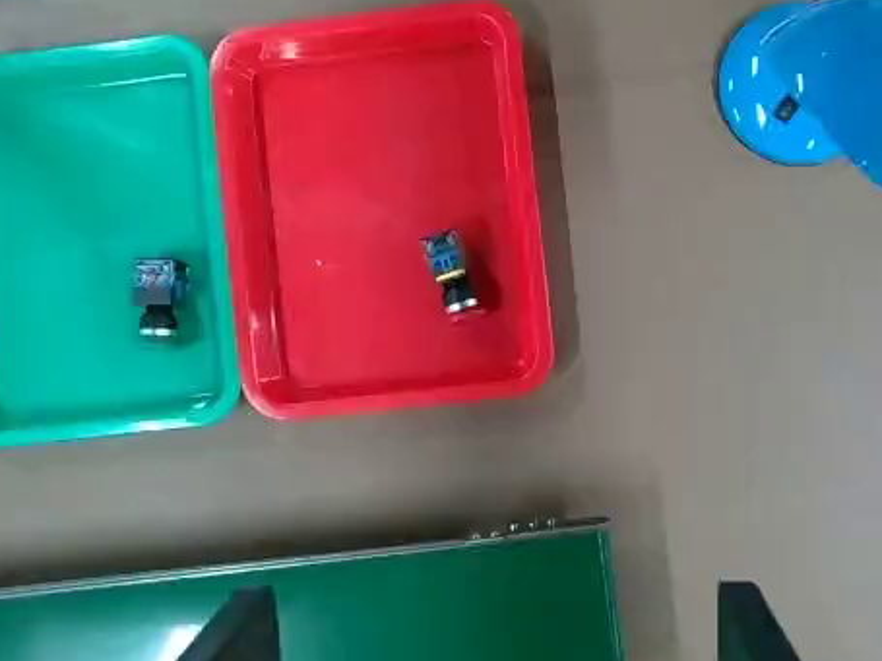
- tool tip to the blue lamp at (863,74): 30 cm
